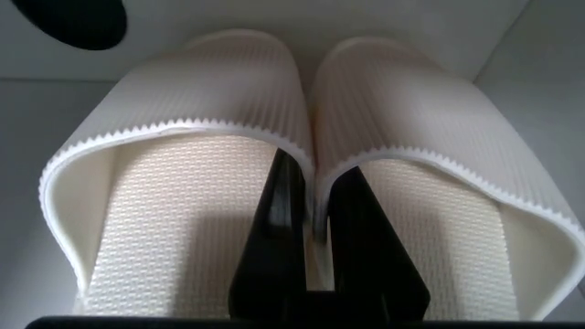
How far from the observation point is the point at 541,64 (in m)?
0.169

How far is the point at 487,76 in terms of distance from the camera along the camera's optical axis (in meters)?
0.208

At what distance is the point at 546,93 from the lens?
164mm

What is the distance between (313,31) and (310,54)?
0.016m

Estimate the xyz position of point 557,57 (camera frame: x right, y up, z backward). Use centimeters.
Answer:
(14.5, 5.8, -16.1)

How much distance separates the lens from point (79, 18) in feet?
0.621

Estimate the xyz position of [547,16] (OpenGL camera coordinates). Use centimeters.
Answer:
(14.4, 8.3, -16.6)

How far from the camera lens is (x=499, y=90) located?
0.653 ft

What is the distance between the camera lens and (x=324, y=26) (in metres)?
0.195

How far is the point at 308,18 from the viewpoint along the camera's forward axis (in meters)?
0.190

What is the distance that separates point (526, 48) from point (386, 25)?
3.33 inches

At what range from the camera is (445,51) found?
0.208 meters

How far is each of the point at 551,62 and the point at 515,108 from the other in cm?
3.1

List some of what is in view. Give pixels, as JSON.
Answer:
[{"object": "cream slippers", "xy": [174, 191]}]
